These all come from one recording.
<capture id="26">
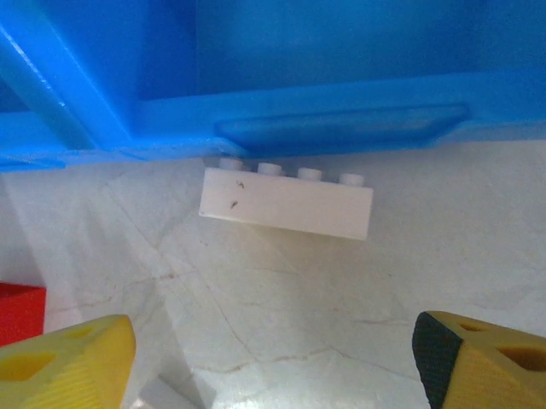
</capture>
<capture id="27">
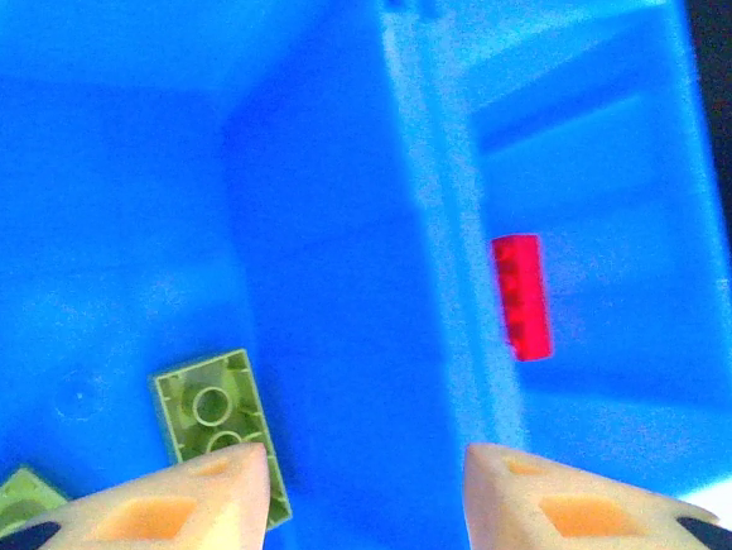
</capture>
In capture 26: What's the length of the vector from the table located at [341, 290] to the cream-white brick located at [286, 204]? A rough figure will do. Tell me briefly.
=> Looks like 5 centimeters.
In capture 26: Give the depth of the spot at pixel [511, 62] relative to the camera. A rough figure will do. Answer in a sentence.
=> It's about 14 centimeters away.
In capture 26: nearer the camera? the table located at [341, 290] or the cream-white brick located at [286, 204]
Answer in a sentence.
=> The closer one is the cream-white brick.
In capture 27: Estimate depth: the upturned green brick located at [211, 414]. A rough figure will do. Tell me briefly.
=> About 17 centimeters from the camera.
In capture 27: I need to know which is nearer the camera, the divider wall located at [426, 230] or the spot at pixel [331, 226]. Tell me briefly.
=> The divider wall located at [426, 230], it seems.
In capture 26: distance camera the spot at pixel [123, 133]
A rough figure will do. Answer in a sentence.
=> I'd estimate 11 centimeters.
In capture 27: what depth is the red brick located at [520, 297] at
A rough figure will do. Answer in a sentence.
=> It's 25 centimeters away.
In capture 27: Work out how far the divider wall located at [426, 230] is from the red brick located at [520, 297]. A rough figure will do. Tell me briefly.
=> Around 15 centimeters.
